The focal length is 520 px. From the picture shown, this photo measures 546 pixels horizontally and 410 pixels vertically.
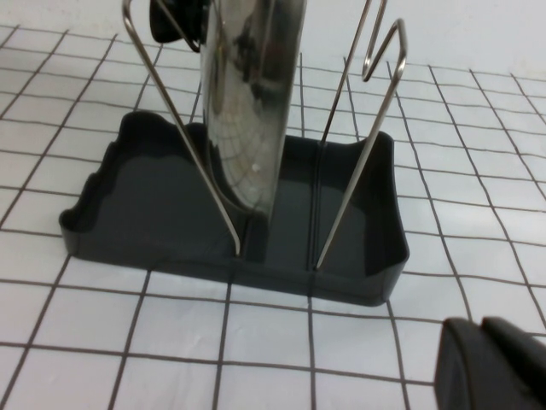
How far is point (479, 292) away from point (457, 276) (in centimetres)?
1.7

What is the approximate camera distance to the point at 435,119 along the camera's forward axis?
1.625 ft

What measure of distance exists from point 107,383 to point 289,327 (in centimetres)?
10.2

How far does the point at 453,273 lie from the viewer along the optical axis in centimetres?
34.9

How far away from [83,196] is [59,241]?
32 mm

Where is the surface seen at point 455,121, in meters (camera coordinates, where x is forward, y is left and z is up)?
(0.496, -0.175, 0.090)

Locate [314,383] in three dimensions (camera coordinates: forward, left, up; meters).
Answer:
(0.276, -0.023, -0.089)

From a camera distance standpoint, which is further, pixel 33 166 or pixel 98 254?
pixel 33 166

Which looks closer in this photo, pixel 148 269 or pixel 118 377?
pixel 118 377

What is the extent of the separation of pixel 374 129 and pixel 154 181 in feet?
0.619

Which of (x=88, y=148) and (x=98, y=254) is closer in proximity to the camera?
(x=98, y=254)

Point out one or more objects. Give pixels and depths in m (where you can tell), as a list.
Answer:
- pot lid (252, 112): 0.220 m
- upright wire rods (180, 128)

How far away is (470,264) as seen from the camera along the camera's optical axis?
1.172 feet

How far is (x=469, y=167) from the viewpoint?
44.3 centimetres

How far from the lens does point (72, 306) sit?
0.292m

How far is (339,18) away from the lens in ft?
1.764

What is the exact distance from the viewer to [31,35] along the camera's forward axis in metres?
0.515

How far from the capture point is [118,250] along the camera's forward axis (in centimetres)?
30.6
